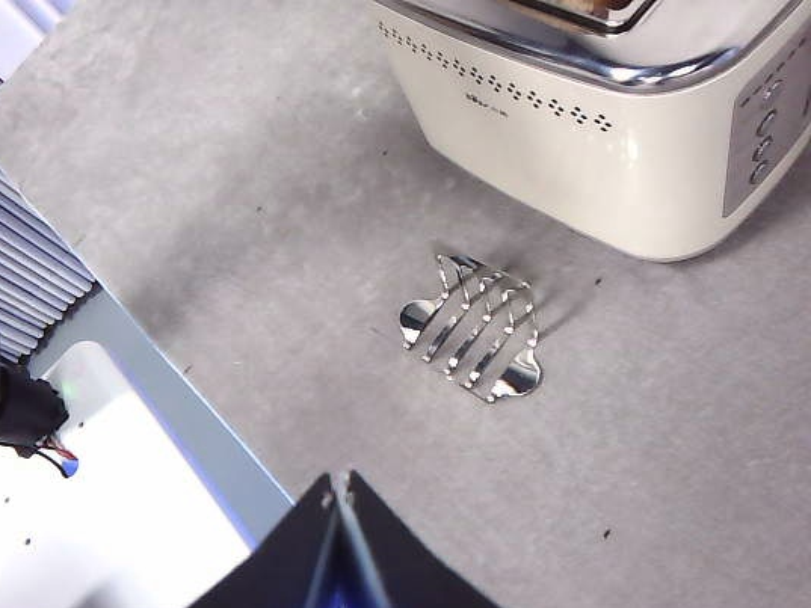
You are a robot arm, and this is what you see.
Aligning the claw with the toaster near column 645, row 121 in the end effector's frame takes five inches right and two inches up.
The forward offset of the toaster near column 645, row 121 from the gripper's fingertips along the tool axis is nine inches.
